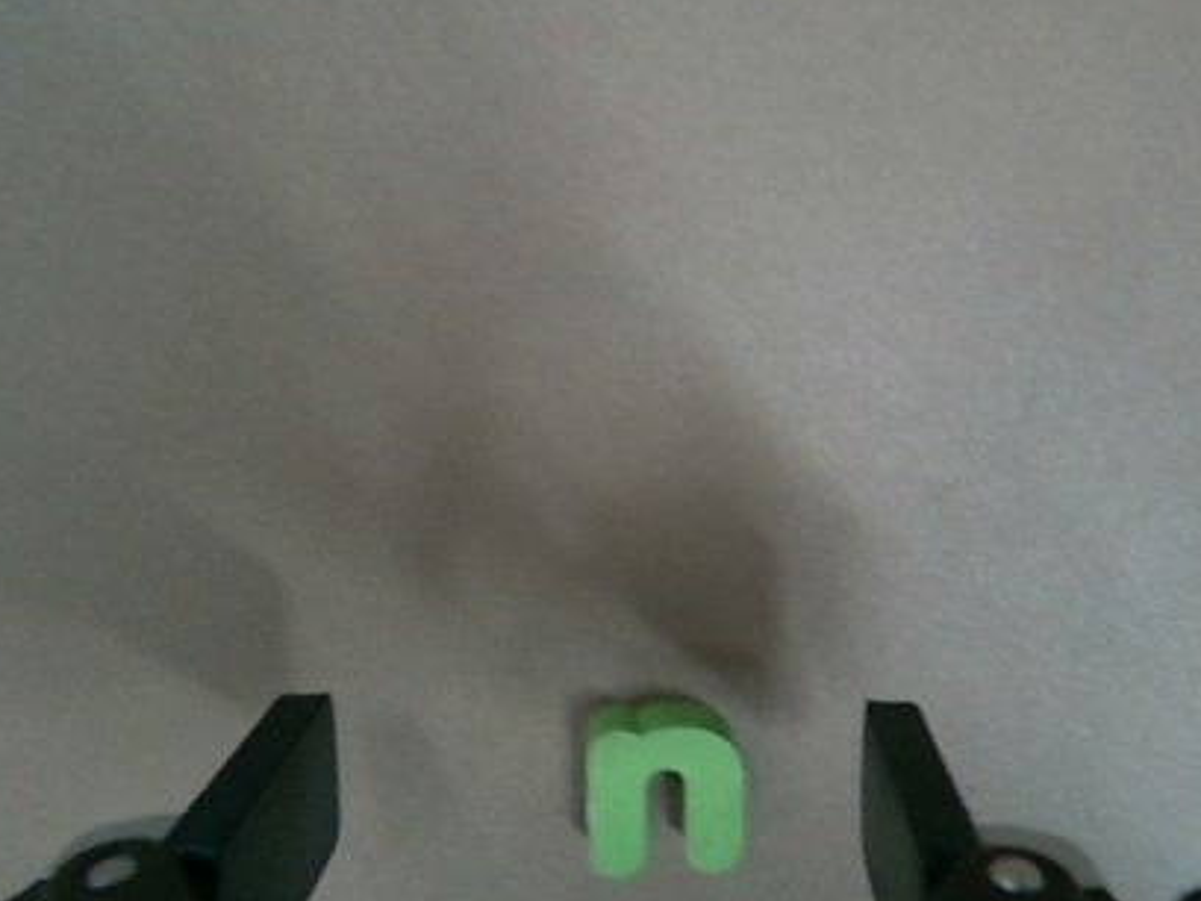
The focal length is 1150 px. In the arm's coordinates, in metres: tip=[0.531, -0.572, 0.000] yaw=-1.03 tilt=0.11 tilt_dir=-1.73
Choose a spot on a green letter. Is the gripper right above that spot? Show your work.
Green letter: at (675, 737)
Spot straight below the gripper: (596, 780)
Gap right in the picture: about 0.012 m
Gap up in the picture: about 0.007 m
Picture right, in the arm's axes = (cos(yaw), sin(yaw)) = (cos(-1.03), sin(-1.03)) = (0.515, -0.857)
Picture up, in the arm's axes = (-sin(yaw), cos(yaw)) = (0.857, 0.515)
Move = gap right * picture right + gap up * picture up = 0.012 * (0.515, -0.857) + 0.007 * (0.857, 0.515) = (0.012, -0.007) m
Goal = tip + move = (0.531, -0.572) + (0.012, -0.007) = (0.543, -0.579) m
Distance to move = sqrt(0.012^2 + (-0.007)^2) = 0.014 m
Lined up (within 0.02 m)? 0.014 < 0.02, so yes
